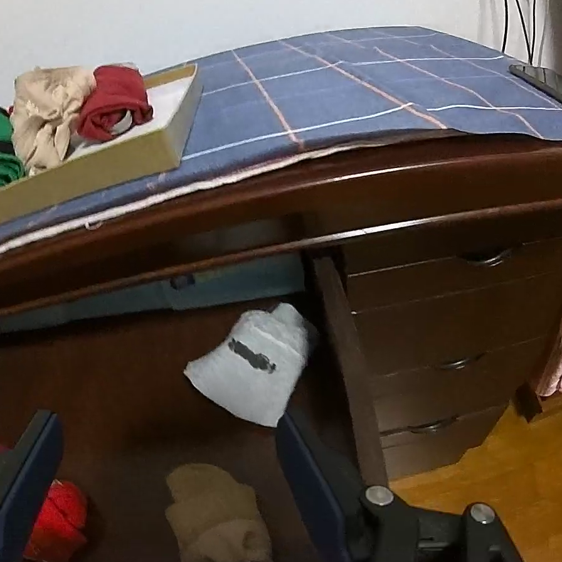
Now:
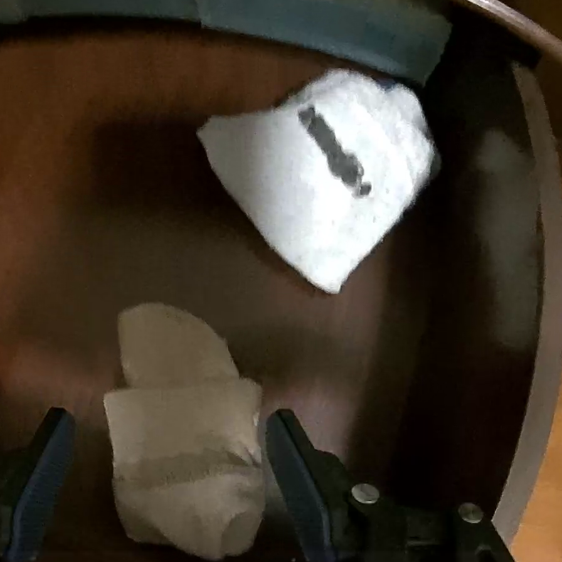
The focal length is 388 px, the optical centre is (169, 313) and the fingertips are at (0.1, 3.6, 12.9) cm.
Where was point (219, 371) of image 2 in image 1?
[227, 483]
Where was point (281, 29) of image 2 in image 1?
[214, 298]
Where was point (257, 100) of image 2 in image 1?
[213, 344]
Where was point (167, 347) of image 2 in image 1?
[195, 480]
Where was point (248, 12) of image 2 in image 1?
[194, 294]
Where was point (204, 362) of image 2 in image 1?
[217, 481]
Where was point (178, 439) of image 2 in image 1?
[210, 514]
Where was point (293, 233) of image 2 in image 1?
[244, 404]
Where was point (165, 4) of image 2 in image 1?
[149, 302]
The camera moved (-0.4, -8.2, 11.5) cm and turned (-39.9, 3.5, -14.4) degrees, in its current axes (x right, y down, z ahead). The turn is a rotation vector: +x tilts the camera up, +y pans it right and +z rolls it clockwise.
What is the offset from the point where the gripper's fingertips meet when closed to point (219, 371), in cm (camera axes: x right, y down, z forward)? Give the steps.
Match in image 1: (227, 483)
Lens distortion: too large to triangulate
Estimated depth: about 13.8 cm
Right of the camera = (x - centre x) * depth / focal length = (219 - 169) * 13.8 / 388 = 1.8 cm
Down from the camera = (y - centre y) * depth / focal length = (371 - 313) * 13.8 / 388 = 2.1 cm
From the fingertips = (right, down, depth) - fingertips = (1.8, 2.1, 13.8) - (0.1, 3.6, 12.9) = (1.7, -1.5, 0.9) cm
If I closed now, would that point be between the fingertips? maybe
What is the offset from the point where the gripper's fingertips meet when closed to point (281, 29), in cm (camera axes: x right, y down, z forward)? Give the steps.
Match in image 1: (214, 298)
Lens distortion: too large to triangulate
Estimated depth: about 15.3 cm
Right of the camera: about 5.7 cm
Down from the camera: about -14.7 cm
From the fingertips = (right, down, depth) - fingertips = (5.7, -14.7, 15.3) - (0.1, 3.6, 12.9) = (5.6, -18.3, 2.4) cm
If I closed now, would that point be between the fingertips? no
